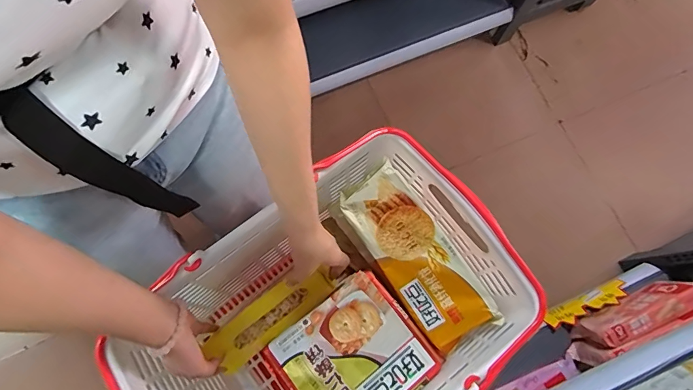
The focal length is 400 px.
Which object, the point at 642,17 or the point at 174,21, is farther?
the point at 642,17

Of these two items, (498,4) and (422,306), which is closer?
(422,306)

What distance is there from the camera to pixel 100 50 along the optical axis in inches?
12.17

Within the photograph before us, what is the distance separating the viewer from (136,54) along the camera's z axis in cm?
32.5

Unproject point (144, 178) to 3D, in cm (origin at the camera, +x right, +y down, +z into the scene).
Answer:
(-19.6, -1.6, 39.2)

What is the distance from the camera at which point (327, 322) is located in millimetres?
505

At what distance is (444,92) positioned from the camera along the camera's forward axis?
137.5 cm

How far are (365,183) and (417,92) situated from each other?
0.967 metres

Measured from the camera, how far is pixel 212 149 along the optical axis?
1.591ft

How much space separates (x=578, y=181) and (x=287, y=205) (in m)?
1.073

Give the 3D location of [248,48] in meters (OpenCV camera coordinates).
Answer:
(-0.076, -0.113, 0.312)

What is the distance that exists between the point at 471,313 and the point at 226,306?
0.378 meters

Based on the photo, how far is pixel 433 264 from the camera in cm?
50.8

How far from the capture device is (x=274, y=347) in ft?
1.602

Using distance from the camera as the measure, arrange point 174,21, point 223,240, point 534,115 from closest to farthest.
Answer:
point 174,21, point 223,240, point 534,115

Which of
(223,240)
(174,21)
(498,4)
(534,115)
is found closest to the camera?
(174,21)

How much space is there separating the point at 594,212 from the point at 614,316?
1.307ft

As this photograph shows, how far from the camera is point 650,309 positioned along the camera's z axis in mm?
847

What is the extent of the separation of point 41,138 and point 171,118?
11.0 centimetres

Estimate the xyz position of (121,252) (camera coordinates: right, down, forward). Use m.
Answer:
(-0.273, 0.070, 0.489)

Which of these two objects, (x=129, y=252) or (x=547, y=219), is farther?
(x=547, y=219)

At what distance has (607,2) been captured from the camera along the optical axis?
1333 millimetres

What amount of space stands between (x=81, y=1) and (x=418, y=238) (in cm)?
41.0
